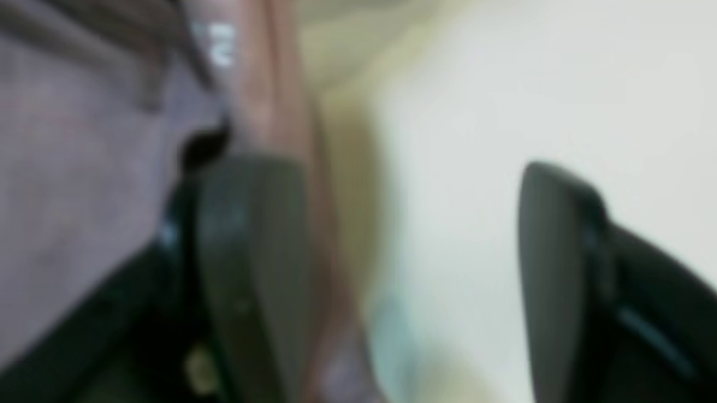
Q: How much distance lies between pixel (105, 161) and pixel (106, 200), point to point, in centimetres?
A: 0.9 cm
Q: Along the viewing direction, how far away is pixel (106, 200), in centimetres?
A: 15.9 cm
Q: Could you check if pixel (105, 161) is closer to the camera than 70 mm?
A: No
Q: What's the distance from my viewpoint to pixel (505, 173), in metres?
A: 0.173 m
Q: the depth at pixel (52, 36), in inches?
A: 6.4 in
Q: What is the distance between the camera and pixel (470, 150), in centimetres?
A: 17.5 cm
